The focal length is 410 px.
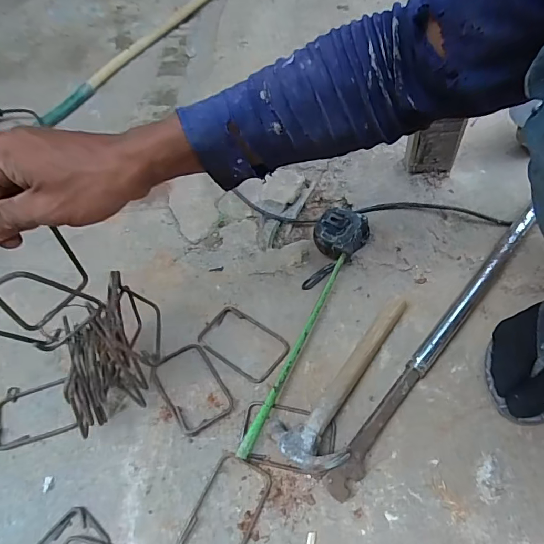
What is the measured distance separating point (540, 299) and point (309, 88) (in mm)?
451

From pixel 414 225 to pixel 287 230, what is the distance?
0.201 m

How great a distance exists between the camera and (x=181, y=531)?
0.480 metres

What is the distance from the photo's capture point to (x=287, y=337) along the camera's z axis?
569mm

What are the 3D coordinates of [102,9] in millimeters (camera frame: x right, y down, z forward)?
(-378, -604, 1040)

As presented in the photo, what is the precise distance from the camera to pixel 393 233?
2.045ft

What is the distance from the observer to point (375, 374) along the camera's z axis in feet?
1.725

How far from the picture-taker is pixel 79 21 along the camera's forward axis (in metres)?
1.020

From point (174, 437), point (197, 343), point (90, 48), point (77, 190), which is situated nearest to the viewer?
point (77, 190)

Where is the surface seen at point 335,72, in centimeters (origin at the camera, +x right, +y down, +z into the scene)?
(5.1, -15.1, 31.7)

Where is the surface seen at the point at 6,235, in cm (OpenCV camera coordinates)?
(-19.2, -2.6, 33.7)

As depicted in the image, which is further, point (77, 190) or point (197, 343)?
point (197, 343)

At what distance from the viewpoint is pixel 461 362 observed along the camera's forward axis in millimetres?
513

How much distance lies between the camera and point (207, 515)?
1.599 feet

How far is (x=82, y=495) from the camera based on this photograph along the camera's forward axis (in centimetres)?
51.9

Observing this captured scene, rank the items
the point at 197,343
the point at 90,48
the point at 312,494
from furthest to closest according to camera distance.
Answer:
1. the point at 90,48
2. the point at 197,343
3. the point at 312,494

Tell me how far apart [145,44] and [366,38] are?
2.613 ft

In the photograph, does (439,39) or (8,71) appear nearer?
(439,39)

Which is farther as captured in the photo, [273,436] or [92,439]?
[92,439]

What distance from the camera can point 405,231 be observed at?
0.624 metres

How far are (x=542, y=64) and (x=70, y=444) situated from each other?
2.033 feet

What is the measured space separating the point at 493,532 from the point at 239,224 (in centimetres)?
52.6

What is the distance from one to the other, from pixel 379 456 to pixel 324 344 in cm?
15.8
